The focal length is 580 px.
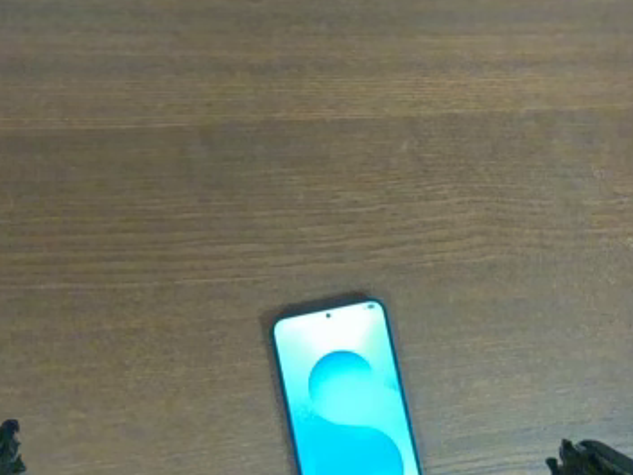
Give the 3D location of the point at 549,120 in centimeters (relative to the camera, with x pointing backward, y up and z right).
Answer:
(-43.9, 8.6, 17.2)

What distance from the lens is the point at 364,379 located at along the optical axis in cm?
36.7

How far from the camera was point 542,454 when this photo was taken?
0.388 meters

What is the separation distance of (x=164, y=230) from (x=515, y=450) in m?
0.273

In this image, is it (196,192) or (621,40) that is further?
(621,40)

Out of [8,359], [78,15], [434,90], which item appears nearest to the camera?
[8,359]

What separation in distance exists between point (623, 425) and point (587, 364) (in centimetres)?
4.9

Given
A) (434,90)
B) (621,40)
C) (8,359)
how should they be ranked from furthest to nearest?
1. (621,40)
2. (434,90)
3. (8,359)

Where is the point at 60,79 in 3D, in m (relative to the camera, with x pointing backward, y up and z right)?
(-0.376, 0.102, -0.167)

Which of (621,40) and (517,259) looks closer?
(517,259)

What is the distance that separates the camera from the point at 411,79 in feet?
1.390

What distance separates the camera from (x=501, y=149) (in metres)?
0.426

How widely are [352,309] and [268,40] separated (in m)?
0.195

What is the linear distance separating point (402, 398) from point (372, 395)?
21 millimetres

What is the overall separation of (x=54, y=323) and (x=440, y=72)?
0.313 metres

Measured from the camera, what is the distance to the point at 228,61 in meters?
0.400

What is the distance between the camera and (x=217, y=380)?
1.176 feet

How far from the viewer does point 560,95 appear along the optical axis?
444 mm

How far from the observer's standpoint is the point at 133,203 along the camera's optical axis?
37.0 cm

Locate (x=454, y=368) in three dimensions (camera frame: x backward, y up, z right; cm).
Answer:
(-38.8, -8.8, 9.2)

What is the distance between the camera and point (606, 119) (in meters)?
0.448

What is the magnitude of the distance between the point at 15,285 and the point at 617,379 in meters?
0.406

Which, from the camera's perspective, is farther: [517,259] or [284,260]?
[517,259]
